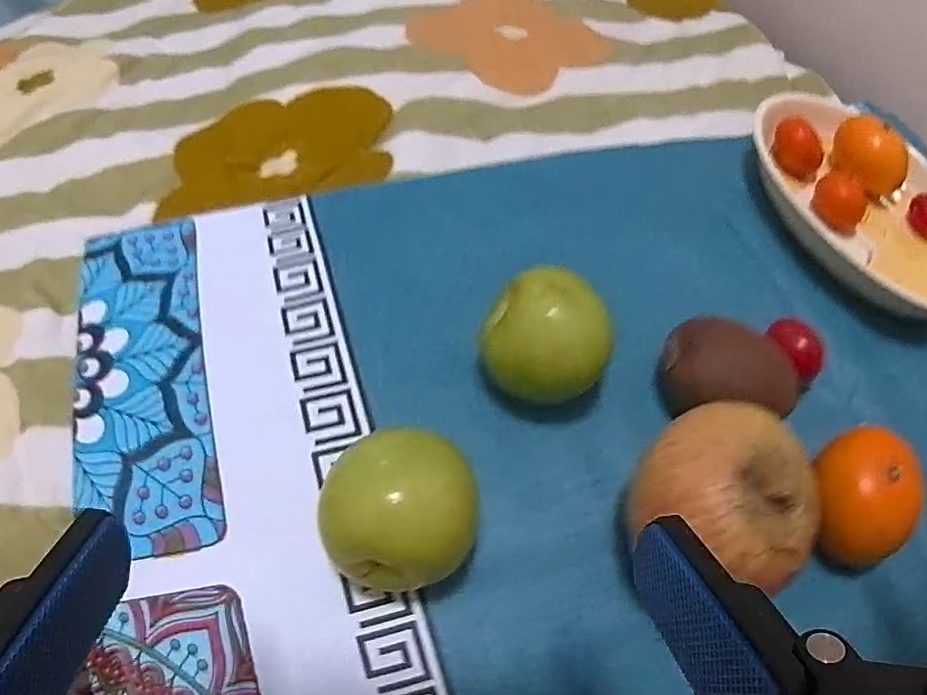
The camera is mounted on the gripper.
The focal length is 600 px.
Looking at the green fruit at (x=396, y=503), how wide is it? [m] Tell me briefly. roughly 0.049 m
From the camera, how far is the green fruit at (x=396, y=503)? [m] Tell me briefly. It's about 0.173 m away.
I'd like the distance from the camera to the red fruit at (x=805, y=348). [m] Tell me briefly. 0.223 m.
